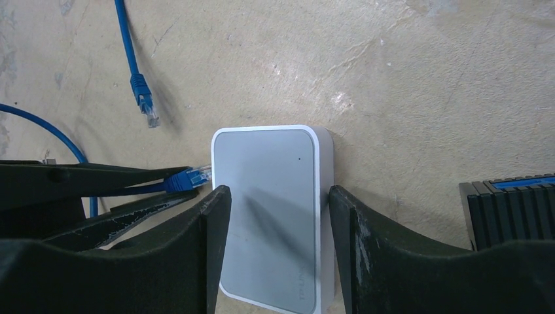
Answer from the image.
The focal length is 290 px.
Query: Point (x=517, y=95) or point (x=166, y=108), farther from camera?
Result: point (x=166, y=108)
Query: Point (x=251, y=240) or point (x=416, y=101), farther from camera?
Result: point (x=251, y=240)
Query: Point (x=3, y=102) or point (x=125, y=249), farther from camera?
Result: point (x=3, y=102)
Query: Where along the depth axis is point (x=147, y=160), counting from the camera? In cm, please. Round it. Leave out the unit.
Result: 23
Query: Point (x=3, y=102) from point (x=125, y=249), distance? In cm, please. Round it. Leave out the unit.
Result: 44
